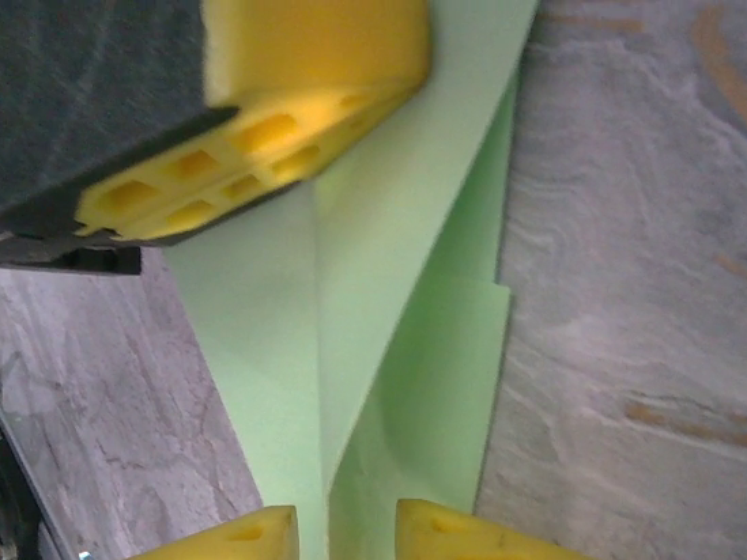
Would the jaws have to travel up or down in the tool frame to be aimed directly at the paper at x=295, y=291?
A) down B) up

B

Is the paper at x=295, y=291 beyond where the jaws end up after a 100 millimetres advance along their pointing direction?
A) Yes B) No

B

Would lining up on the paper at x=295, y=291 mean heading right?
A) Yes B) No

B

